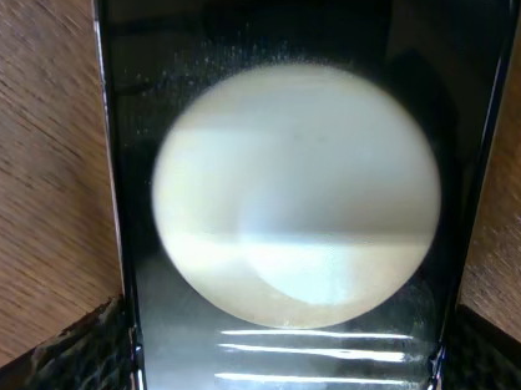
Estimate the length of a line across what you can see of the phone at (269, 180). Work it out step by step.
Actual span: about 7.5 cm
Edge pixels: (112, 180), (482, 180)
Span in pixels = 482 - 112 = 370 px
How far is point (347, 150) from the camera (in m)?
0.075
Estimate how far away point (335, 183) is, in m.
0.077
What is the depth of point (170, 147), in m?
0.077
